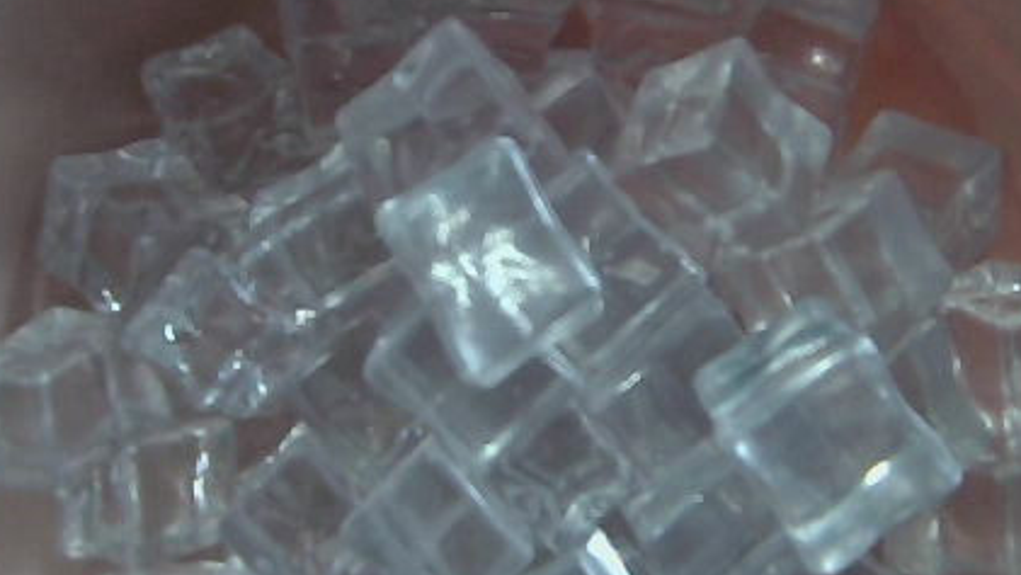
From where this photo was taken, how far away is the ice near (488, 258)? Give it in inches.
6.2 in

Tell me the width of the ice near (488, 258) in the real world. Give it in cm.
2.3 cm

